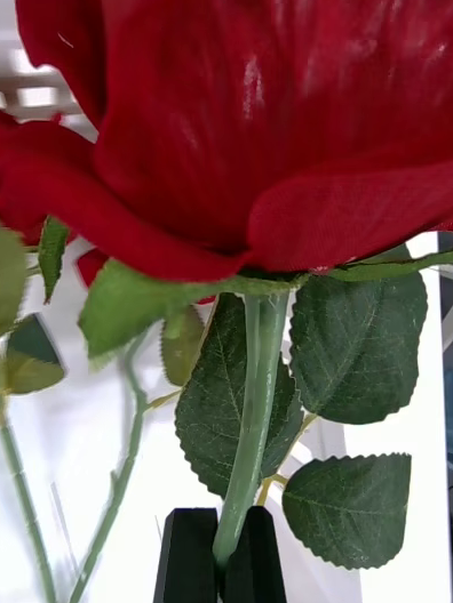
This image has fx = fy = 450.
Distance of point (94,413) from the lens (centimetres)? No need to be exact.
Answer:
27 cm
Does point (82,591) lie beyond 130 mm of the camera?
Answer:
yes
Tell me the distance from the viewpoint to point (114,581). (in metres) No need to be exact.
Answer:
0.29 m
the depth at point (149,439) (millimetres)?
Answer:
280 mm
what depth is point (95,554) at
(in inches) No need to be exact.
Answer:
11 in
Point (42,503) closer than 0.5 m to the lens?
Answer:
yes
